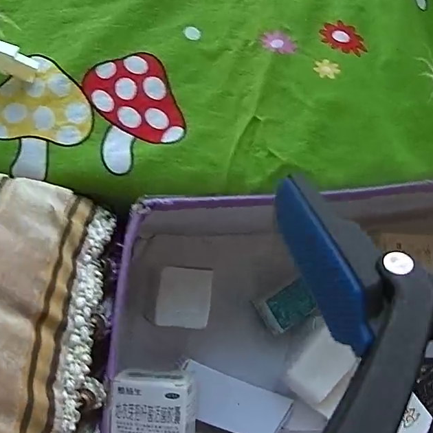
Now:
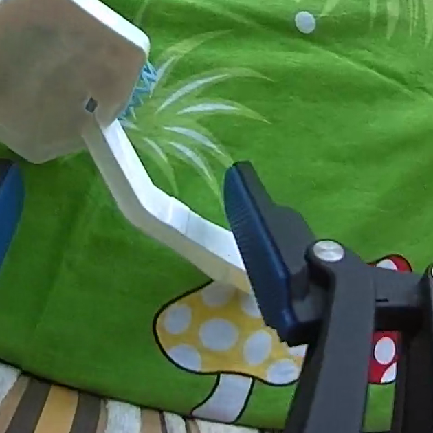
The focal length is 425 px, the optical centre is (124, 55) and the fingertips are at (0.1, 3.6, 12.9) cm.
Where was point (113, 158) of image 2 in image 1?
out of view
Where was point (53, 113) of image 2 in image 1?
out of view
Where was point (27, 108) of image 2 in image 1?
out of view
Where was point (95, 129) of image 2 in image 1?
out of view
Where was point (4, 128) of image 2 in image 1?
out of view
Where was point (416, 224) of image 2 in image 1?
[153, 32]
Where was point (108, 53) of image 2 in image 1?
out of view
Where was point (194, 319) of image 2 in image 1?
out of view
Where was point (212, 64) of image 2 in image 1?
out of view
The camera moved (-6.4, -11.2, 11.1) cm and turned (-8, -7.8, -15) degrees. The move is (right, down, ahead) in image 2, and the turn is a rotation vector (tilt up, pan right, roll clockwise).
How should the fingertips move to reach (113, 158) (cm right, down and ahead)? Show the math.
Match in image 1: out of view, so can't triangulate
Estimated depth ≈ 12.0 cm
Right of the camera = (x - centre x) × depth / focal length = (113 - 124) × 12.0 / 425 = -0.3 cm
Down from the camera = (y - centre y) × depth / focal length = (158 - 55) × 12.0 / 425 = 2.9 cm
From the fingertips = (right, down, depth) - fingertips = (-0.3, 2.9, 12.0) - (0.1, 3.6, 12.9) = (-0.4, -0.7, -0.9) cm
Is that point where the fingertips would close? yes
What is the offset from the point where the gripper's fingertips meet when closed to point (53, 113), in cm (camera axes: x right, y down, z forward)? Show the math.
Match in image 1: out of view, so can't triangulate
Estimated depth ≈ 12.6 cm
Right of the camera = (x - centre x) × depth / focal length = (53 - 124) × 12.6 / 425 = -2.1 cm
Down from the camera = (y - centre y) × depth / focal length = (113 - 55) × 12.6 / 425 = 1.7 cm
From the fingertips = (right, down, depth) - fingertips = (-2.1, 1.7, 12.6) - (0.1, 3.6, 12.9) = (-2.2, -1.9, -0.3) cm
Is that point where the fingertips would close? no
